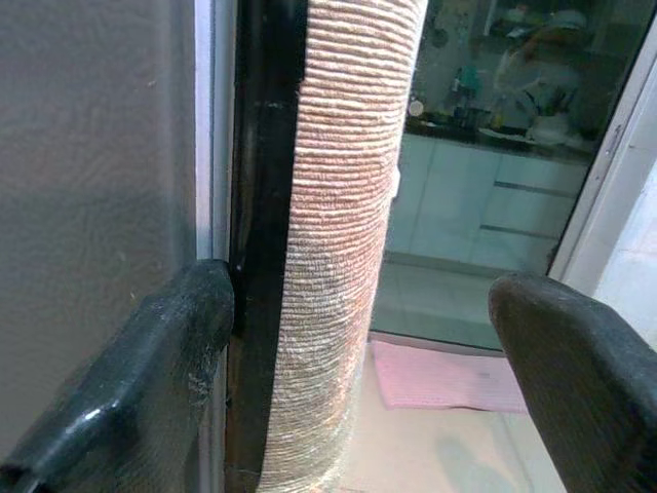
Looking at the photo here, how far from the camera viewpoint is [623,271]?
1.06 m

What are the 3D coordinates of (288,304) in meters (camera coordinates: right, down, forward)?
(-0.010, 0.013, 0.096)

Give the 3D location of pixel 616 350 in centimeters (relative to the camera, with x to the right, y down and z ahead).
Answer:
(4.4, 1.6, 6.4)

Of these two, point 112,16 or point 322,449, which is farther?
point 322,449

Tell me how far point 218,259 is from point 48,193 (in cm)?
4.4

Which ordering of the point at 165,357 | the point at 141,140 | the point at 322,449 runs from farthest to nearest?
1. the point at 322,449
2. the point at 141,140
3. the point at 165,357

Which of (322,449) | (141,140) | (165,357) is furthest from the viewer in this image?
(322,449)

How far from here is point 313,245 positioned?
9.0 cm

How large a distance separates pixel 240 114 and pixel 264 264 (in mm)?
31

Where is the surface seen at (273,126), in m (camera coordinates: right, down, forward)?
(-0.011, -0.022, 0.078)

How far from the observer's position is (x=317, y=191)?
0.09 meters

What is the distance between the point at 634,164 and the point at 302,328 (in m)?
1.20

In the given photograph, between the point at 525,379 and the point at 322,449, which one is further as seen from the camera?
the point at 322,449

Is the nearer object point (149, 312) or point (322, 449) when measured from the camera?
point (149, 312)

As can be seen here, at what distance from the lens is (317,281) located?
0.10m

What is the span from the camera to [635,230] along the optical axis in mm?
1032

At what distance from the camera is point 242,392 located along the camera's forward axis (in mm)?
107

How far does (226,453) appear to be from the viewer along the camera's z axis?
0.381 ft

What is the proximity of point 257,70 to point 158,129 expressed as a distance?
0.03 metres

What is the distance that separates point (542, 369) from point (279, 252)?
5.7 centimetres

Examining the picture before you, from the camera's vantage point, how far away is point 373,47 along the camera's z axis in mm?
75

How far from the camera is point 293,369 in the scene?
0.339 feet

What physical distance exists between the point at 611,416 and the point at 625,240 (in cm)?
120.2
